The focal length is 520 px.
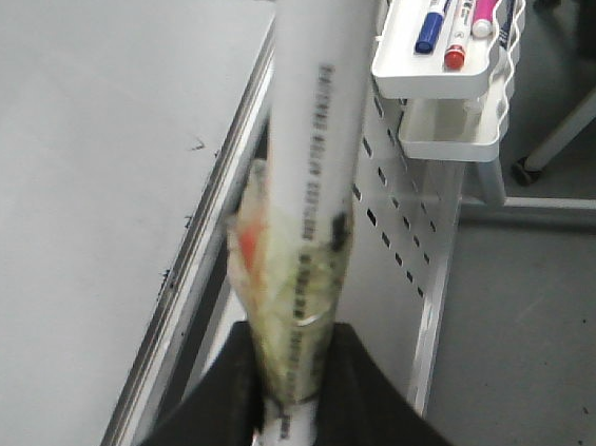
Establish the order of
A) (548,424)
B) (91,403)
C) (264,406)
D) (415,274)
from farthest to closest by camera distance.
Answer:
1. (548,424)
2. (415,274)
3. (91,403)
4. (264,406)

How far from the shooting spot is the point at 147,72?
7.38 inches

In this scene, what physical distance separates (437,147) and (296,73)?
0.416 metres

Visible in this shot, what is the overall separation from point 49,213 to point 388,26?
355 millimetres

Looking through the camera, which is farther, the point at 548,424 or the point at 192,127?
the point at 548,424

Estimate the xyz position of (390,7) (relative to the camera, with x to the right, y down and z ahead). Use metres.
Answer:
(0.079, -0.184, 0.445)

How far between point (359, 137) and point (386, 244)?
39.6cm

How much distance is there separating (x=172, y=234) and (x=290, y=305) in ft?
0.410

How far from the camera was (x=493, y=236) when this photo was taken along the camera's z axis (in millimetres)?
1044

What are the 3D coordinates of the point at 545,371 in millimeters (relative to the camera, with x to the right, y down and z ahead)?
(420, 252, 898)

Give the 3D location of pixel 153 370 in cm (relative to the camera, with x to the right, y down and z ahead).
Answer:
(-5.5, 5.6, 19.8)

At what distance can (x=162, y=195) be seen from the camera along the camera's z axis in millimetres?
200

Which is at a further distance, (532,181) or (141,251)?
(532,181)

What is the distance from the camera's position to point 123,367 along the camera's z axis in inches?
7.41

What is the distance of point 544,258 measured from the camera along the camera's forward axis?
3.240 ft

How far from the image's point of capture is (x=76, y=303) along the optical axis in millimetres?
168

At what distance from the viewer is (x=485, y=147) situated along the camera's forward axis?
44.7cm

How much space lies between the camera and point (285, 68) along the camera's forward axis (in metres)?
0.072

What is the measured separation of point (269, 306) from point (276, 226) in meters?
0.017

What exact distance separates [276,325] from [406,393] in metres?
0.504

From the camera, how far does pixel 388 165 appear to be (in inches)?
18.04

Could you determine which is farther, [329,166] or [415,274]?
[415,274]

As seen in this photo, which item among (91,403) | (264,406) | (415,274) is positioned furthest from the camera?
(415,274)
